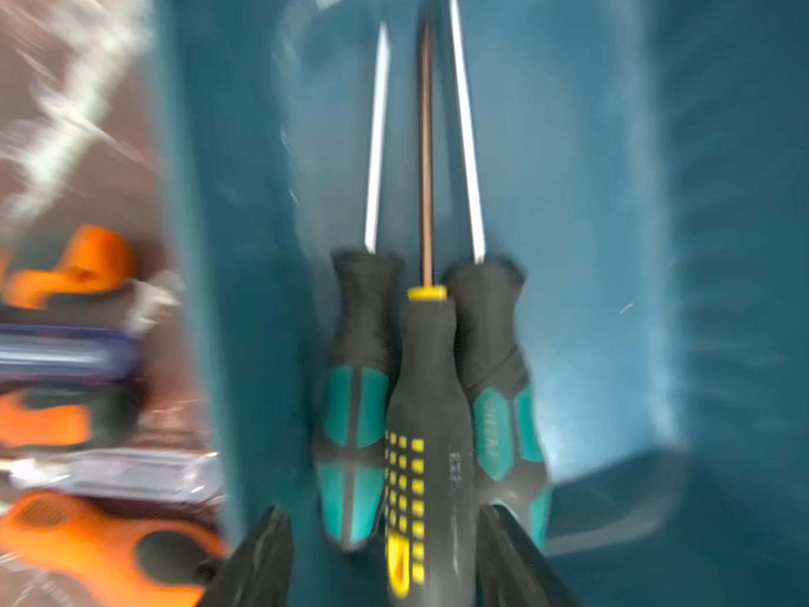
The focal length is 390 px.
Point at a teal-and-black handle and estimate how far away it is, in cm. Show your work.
Pixel: (484, 288)
Edges: (471, 408), (532, 400)
Size in the image = sqrt((532 - 471)**2 + (408 - 400)**2) = 62 px
True size ~ 2.0 cm
Depth = focal length * true size / size in the image = 390 * 2.0 / 62 = 12.6 cm
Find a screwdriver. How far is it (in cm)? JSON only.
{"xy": [347, 443], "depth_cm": 13.1}
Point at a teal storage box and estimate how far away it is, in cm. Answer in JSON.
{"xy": [686, 124], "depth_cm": 13.4}
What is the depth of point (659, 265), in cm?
14.9
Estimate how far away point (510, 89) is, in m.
0.148
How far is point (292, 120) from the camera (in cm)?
14.6
